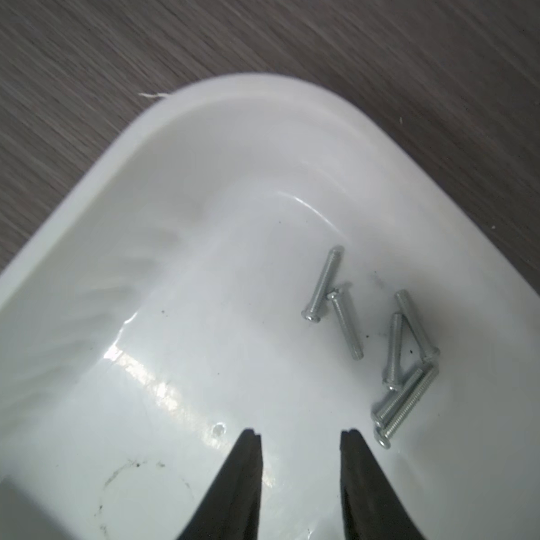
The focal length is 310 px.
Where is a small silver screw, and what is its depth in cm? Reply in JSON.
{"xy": [311, 311], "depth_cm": 14.5}
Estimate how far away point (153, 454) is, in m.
0.145
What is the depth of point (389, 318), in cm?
14.6
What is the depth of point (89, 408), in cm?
14.3
